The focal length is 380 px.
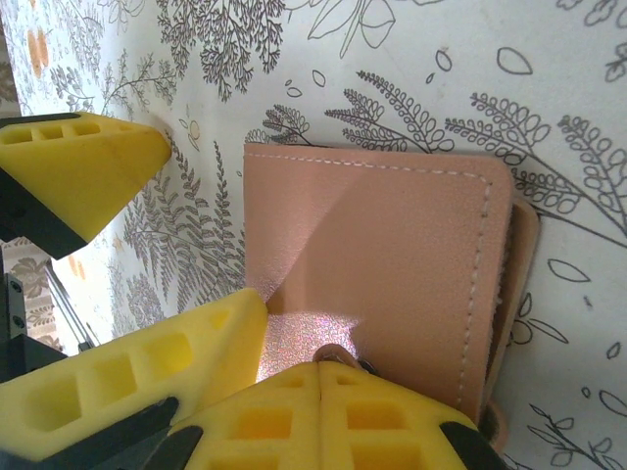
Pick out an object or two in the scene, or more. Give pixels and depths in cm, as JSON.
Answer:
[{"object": "card holder", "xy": [372, 255], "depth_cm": 8.4}]

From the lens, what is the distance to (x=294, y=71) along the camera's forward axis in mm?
104

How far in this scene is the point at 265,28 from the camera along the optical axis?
0.11 metres

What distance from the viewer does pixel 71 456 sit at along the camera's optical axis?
0.233ft

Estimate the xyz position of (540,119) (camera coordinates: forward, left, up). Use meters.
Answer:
(0.064, -0.038, 0.019)

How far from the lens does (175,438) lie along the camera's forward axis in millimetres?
60

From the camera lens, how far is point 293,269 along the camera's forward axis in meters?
0.10

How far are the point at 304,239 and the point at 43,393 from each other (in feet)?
0.22

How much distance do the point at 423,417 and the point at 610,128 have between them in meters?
0.05

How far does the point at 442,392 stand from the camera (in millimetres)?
78

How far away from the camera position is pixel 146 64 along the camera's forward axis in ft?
0.56

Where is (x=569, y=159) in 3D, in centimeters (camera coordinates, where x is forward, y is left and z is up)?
(6.2, -4.1, 1.2)

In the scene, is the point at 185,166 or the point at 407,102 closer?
the point at 407,102

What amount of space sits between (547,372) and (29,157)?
0.581 feet

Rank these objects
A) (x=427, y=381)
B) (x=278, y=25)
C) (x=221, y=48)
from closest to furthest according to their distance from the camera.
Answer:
(x=427, y=381)
(x=278, y=25)
(x=221, y=48)

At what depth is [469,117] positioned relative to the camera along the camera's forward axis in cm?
7.2

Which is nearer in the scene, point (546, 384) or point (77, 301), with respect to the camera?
point (546, 384)

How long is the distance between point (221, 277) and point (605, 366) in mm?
130
